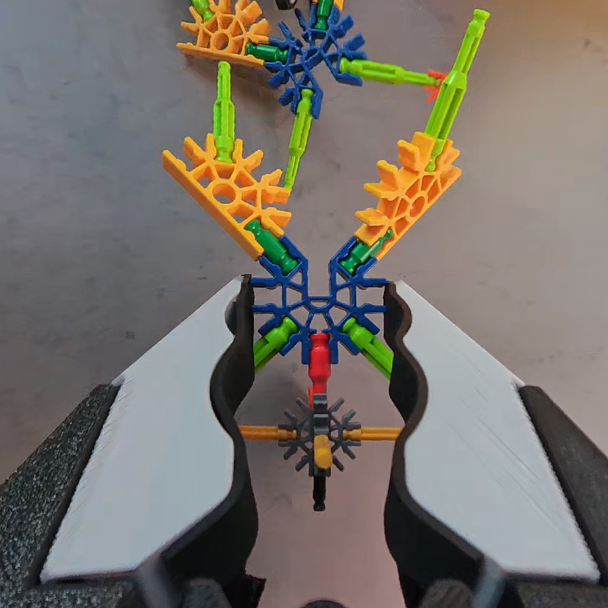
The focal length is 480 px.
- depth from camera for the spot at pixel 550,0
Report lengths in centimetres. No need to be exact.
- 25 centimetres
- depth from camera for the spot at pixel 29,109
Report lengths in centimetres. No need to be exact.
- 18 centimetres
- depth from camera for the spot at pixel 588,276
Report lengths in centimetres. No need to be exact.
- 21 centimetres
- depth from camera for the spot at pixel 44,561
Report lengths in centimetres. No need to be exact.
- 6 centimetres
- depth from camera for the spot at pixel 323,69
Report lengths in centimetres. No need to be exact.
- 21 centimetres
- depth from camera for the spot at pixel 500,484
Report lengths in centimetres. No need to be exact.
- 7 centimetres
